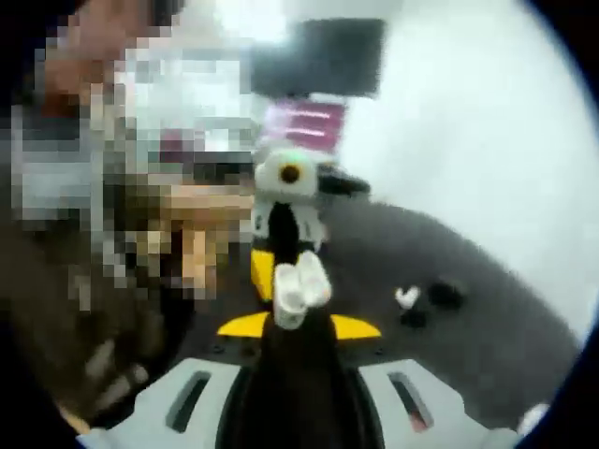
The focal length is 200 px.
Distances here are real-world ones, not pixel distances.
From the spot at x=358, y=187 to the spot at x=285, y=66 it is 896 mm.
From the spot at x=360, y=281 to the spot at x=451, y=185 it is 653 mm.
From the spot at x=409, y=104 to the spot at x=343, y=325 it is 1088 mm.
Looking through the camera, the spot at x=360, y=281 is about 224 mm away.
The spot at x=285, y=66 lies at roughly 633 mm from the camera.
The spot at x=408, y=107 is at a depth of 769 mm.
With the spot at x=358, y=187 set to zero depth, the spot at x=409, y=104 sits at -531 mm.
